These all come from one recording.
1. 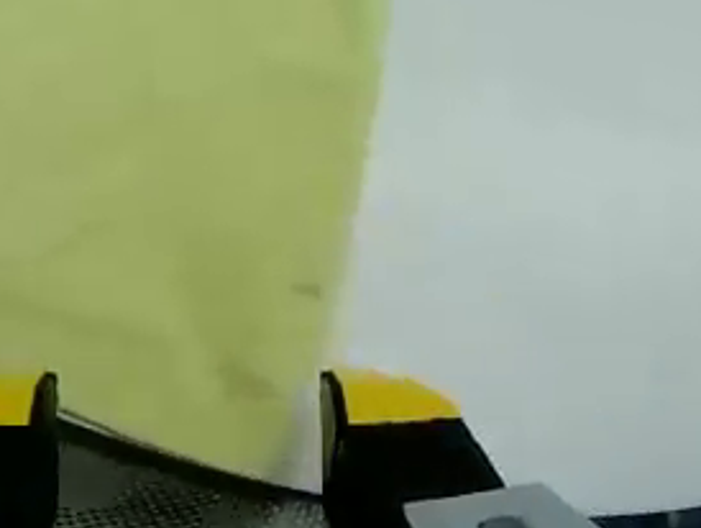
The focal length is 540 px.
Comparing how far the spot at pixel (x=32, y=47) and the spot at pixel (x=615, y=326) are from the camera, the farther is the spot at pixel (x=32, y=47).
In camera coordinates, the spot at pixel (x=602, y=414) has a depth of 5.7 inches.
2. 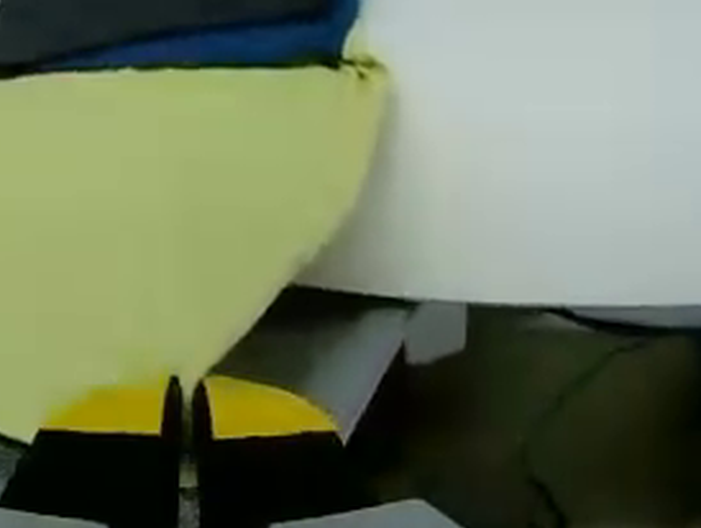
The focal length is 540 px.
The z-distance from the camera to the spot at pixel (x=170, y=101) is 10.9 inches.
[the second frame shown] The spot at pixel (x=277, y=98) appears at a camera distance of 10.3 inches.
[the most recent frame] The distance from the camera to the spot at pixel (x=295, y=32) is 11.2 inches.
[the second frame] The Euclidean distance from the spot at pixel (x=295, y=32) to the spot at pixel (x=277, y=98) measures 2.1 inches.
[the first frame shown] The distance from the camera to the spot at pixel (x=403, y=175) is 6.6 inches.
